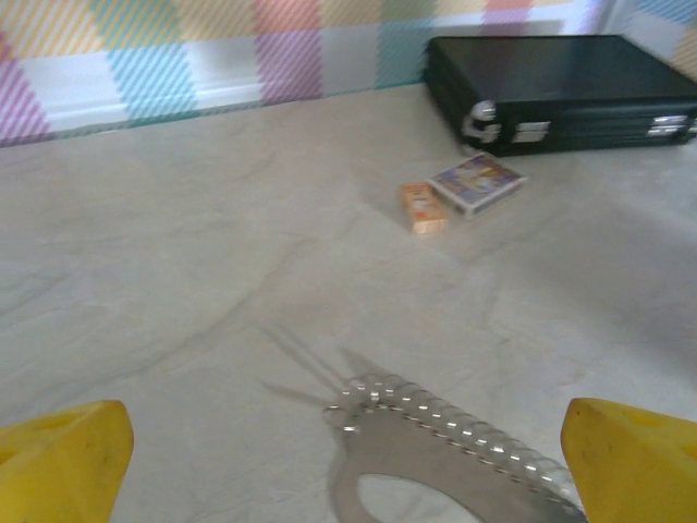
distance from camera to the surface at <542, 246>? approximately 39.0 cm
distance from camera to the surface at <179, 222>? approximately 39.8 cm
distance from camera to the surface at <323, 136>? approximately 51.6 cm
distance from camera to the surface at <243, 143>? approximately 50.0 cm
